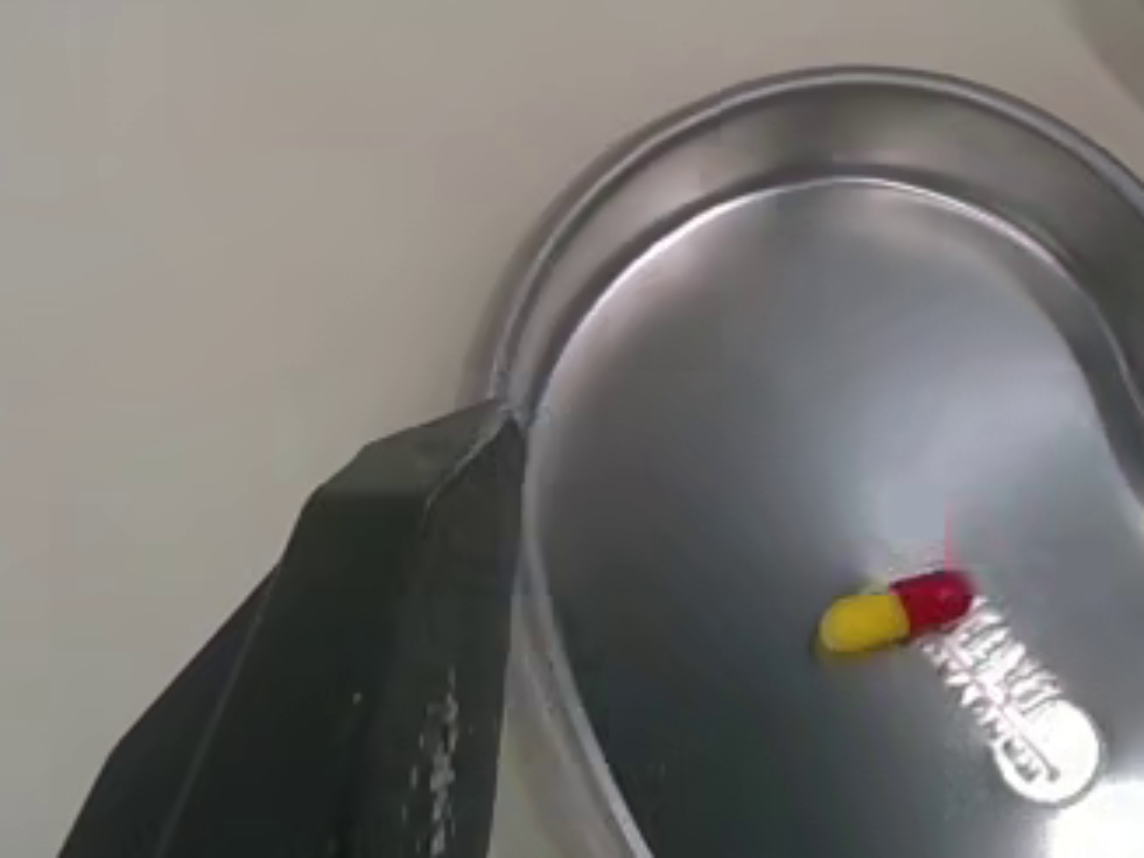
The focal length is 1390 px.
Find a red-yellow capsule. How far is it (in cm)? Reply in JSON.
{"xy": [879, 614], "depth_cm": 19.1}
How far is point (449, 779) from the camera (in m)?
0.077
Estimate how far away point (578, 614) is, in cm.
18.5
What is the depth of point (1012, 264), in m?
0.212
